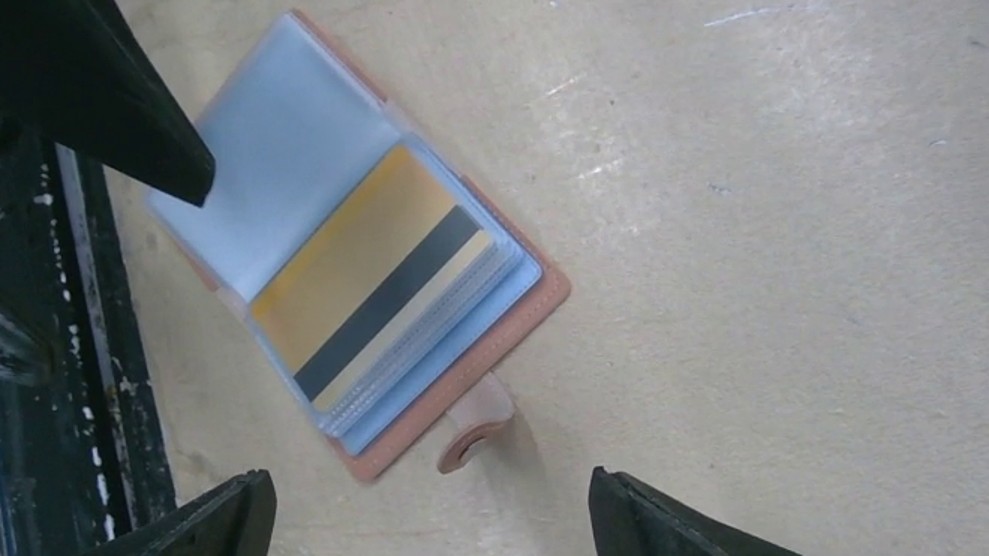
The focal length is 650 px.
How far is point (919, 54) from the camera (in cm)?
18.7
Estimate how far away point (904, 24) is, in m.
0.190
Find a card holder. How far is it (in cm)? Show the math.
Pixel: (382, 279)
Edges: (202, 114), (495, 412)
Apparent span = √((495 − 202)² + (412 − 114)²) = 418 px
Actual span ≈ 15.4 cm
Depth = focal length × actual span ÷ apparent span = 650 × 15.4 ÷ 418 = 23.9 cm
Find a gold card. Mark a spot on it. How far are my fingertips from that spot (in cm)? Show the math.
Where the fingertips would meet: pixel (429, 503), depth ≈ 14.6 cm
Gold card: pixel (399, 242), depth ≈ 22.5 cm
Ahead = object depth − fingertip depth = 22.5 − 14.6 = 7.9 cm
Right of the fingertips ≈ -1.2 cm
Down from the fingertips ≈ -7.1 cm
Distance = √(ahead² + right² + down²) = √(7.9² + (-1.2)² + (-7.1)²) = 10.7 cm
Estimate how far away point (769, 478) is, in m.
0.191
